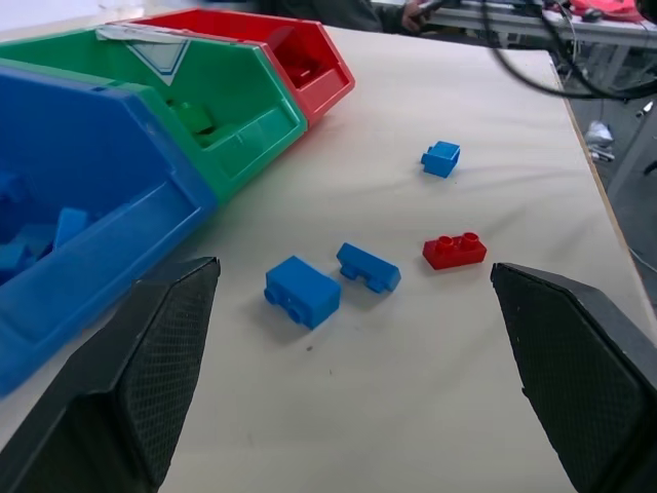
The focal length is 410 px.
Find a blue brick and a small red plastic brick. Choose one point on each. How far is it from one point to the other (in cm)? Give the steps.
Blue brick: pixel (441, 158), depth ≈ 30.1 cm
Small red plastic brick: pixel (446, 252), depth ≈ 21.9 cm
Offset in the image plane ≈ 7.2 cm
Depth offset = 30.1 - 21.9 = 8.2 cm
Total distance = sqrt(offset in the image plane^2 + depth offset^2) = sqrt(7.2^2 + 8.2^2) = 10.9 cm
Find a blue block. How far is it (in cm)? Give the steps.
Pixel: (306, 293)
Edges: (274, 269), (330, 313)
Size in the image = sqrt((330 - 274)^2 + (313 - 269)^2) = 71 px
Actual size ≈ 3.4 cm
Distance = focal length * actual size / size in the image = 410 * 3.4 / 71 = 19.6 cm
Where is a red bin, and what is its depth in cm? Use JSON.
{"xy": [300, 48], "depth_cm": 35.5}
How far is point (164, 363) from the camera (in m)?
0.068
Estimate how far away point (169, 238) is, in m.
0.179
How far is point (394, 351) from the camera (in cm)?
17.7
